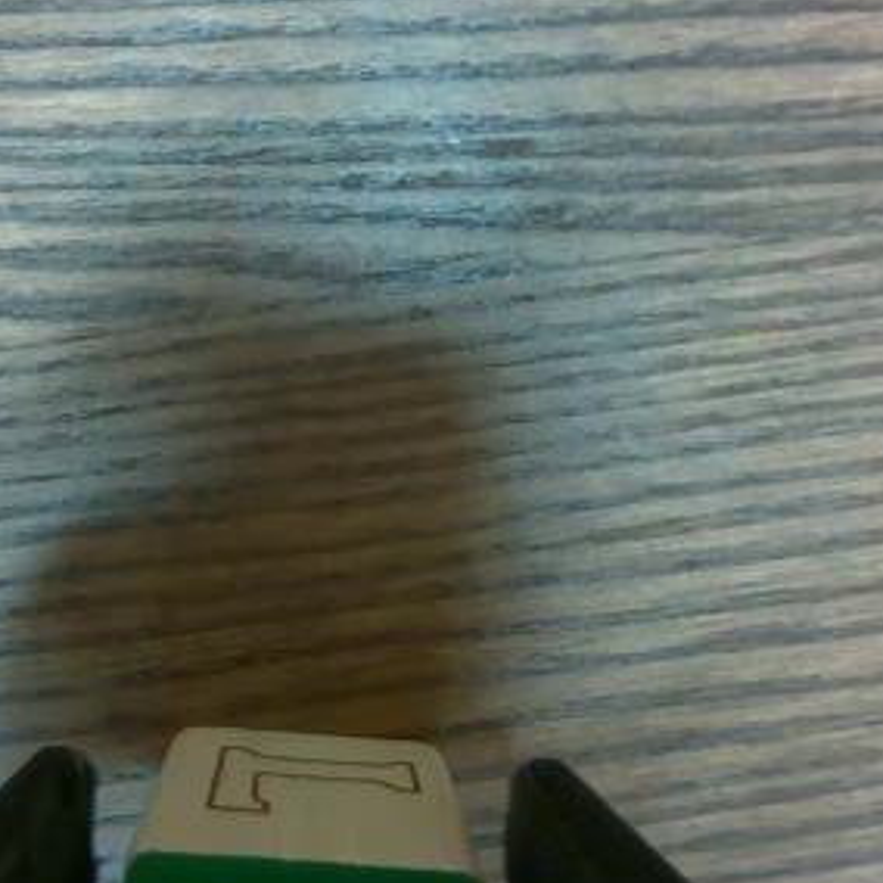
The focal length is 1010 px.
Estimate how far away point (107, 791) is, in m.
0.110
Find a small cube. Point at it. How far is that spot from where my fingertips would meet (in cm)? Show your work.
Where the fingertips would meet: at (324, 808), depth ≈ 9.5 cm
Small cube: at (306, 878), depth ≈ 7.1 cm
Forward = object depth - fingertip depth = 7.1 - 9.5 = -2.4 cm
Right of the fingertips ≈ -0.1 cm
Down from the fingertips ≈ -0.4 cm
Total distance = sqrt(forward^2 + right^2 + down^2) = sqrt((-2.4)^2 + (-0.1)^2 + (-0.4)^2) = 2.4 cm
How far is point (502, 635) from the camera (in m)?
0.110
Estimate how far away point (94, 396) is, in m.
0.108
